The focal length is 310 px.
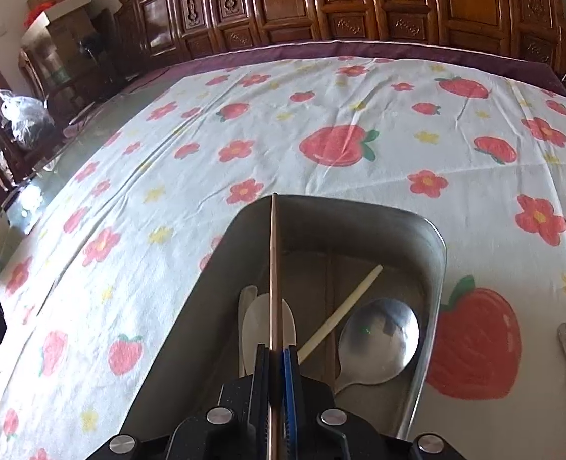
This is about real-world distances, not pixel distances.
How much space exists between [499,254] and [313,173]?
17.6 cm

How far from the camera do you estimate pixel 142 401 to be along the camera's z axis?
12.4cm

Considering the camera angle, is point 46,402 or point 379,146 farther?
point 379,146

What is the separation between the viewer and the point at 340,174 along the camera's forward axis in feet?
0.915

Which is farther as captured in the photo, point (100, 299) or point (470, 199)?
point (100, 299)

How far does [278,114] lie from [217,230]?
0.666ft

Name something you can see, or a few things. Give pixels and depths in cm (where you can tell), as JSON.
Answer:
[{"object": "brown wooden chopstick", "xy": [274, 261]}, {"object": "metal tray", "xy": [431, 261], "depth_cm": 15.9}]

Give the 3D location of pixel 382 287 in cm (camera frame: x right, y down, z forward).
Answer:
(6.4, 3.5, 19.0)

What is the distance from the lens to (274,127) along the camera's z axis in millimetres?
367

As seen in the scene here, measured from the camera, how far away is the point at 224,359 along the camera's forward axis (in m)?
0.183

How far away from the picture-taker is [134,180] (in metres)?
0.375

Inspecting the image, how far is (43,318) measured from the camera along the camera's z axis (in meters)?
0.252

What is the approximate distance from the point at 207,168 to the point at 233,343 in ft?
0.701

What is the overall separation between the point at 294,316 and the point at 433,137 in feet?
0.782

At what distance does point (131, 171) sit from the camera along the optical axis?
39.7cm

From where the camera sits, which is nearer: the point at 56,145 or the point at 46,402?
the point at 46,402

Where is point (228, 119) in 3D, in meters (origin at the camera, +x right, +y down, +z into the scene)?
(-0.075, -0.158, 0.417)

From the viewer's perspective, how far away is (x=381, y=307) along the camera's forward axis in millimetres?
159
